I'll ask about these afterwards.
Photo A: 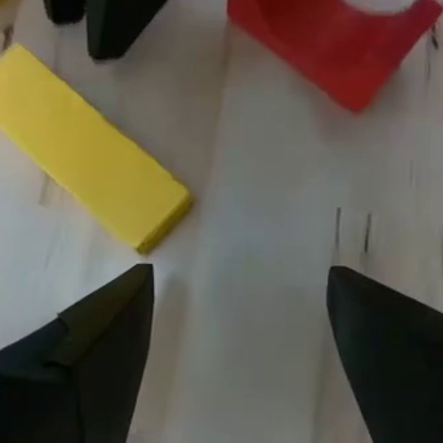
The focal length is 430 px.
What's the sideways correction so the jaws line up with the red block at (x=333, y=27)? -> right by 3.3cm
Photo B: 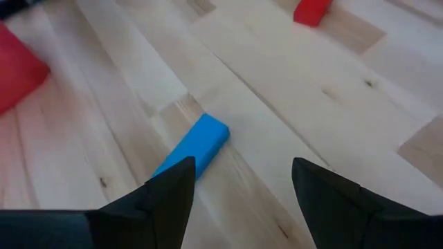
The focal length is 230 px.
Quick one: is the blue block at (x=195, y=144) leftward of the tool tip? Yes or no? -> yes
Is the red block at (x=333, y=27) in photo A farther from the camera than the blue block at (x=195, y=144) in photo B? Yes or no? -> no
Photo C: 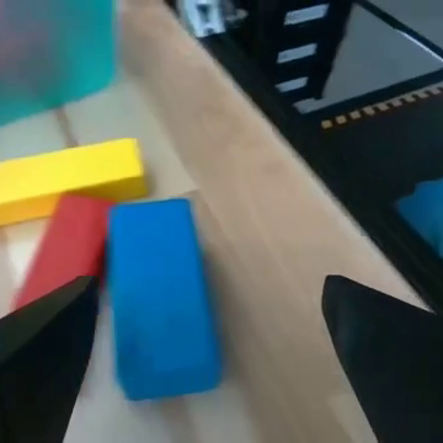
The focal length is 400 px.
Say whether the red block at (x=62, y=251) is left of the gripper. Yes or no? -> yes
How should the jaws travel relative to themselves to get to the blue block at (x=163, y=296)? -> left by 1.4cm, down by 0.7cm, forward by 1.1cm
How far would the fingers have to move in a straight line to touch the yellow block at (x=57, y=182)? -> ~9.3cm
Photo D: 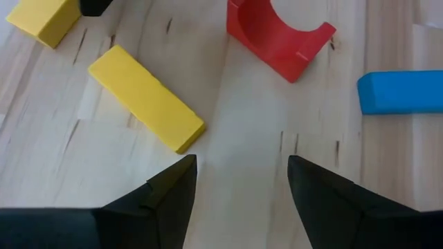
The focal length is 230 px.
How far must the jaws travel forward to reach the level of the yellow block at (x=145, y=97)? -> ~3.4cm
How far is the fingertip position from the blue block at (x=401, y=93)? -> ~11.1cm
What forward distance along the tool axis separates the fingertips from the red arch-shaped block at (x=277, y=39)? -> ~6.0cm
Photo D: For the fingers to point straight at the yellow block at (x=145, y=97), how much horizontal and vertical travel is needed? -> left by 5.7cm, up by 2.7cm
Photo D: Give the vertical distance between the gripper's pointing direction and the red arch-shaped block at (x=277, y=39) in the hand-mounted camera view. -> up by 5.9cm
